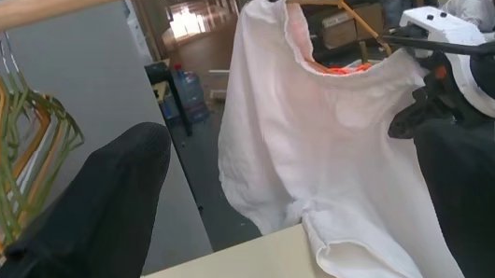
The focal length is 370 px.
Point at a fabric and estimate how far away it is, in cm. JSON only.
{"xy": [310, 157], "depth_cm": 47.3}
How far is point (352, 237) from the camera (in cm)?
37.5
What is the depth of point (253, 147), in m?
0.538
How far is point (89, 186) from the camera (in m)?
0.067
